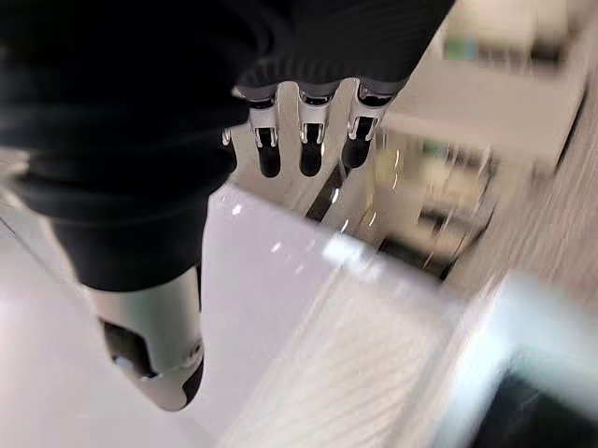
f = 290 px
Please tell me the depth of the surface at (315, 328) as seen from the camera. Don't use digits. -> Sixteen inches.
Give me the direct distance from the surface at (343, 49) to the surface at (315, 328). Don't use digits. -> Fifteen inches.
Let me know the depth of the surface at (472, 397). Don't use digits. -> Ten inches.
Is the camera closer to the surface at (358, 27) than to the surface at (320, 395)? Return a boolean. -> True
